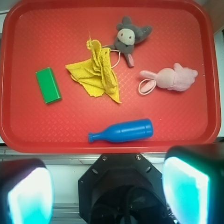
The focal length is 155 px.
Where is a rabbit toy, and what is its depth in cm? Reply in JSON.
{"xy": [172, 79], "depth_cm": 24.8}
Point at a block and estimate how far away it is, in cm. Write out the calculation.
Position in the image: (48, 86)
Endpoints: (43, 69), (53, 102)
Span in pixels = √((53 - 43)² + (102 - 69)²) = 34 px
True span ≈ 6.2 cm
Distance = focal length · true span / span in pixels = 155 · 6.2 / 34 = 28.3 cm
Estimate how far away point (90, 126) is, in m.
0.273
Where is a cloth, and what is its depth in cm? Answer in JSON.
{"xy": [96, 72], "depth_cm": 26.0}
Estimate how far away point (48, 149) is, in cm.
26.2
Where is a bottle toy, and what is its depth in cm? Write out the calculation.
Position in the image: (123, 131)
Endpoints: (88, 138), (152, 127)
Span in pixels = √((152 - 88)² + (138 - 127)²) = 65 px
True span ≈ 10.8 cm
Distance = focal length · true span / span in pixels = 155 · 10.8 / 65 = 25.8 cm
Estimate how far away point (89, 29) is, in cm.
28.9
